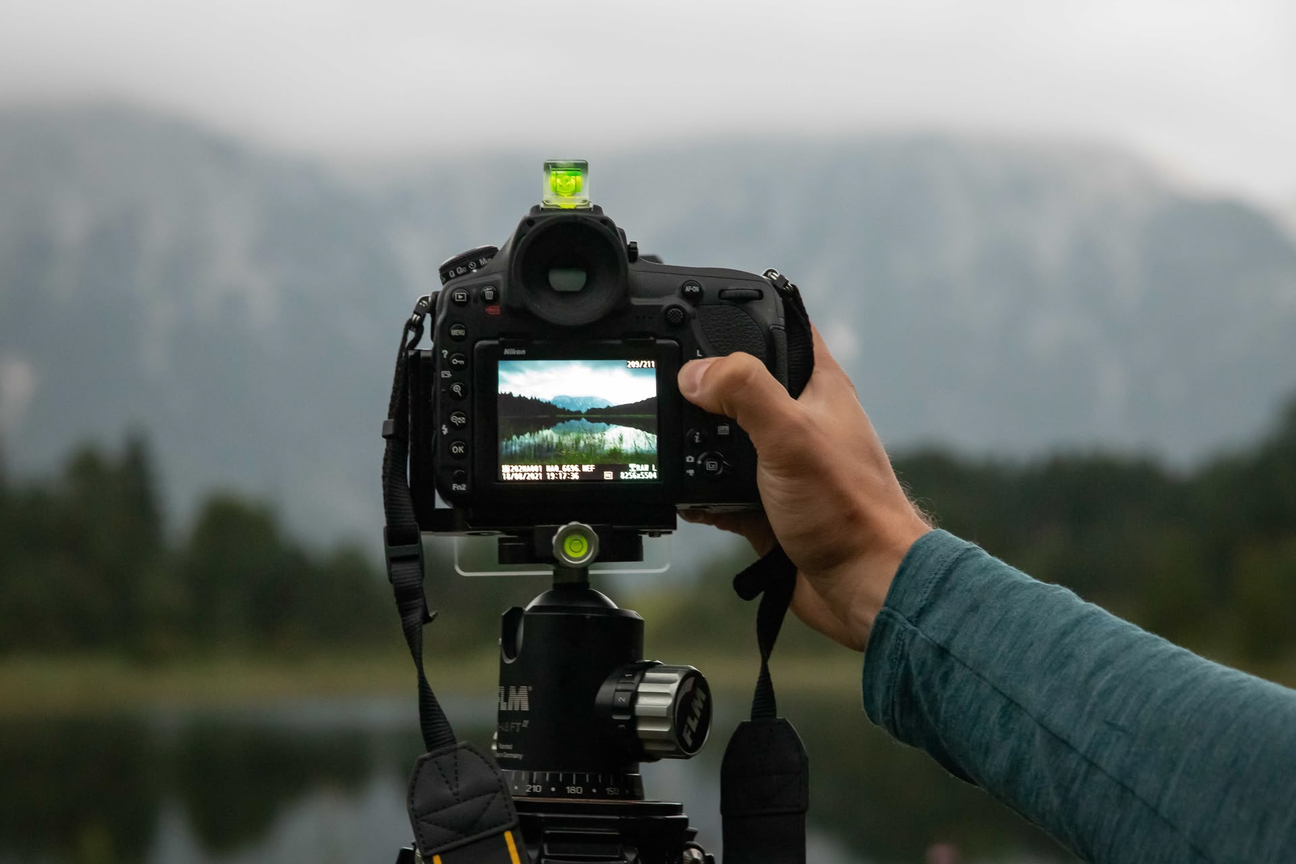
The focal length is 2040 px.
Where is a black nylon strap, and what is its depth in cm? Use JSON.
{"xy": [410, 534], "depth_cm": 80.9}
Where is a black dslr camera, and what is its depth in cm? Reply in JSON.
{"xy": [584, 376], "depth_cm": 82.2}
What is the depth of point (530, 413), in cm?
82.1
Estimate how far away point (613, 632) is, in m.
0.828
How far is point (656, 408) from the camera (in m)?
0.828
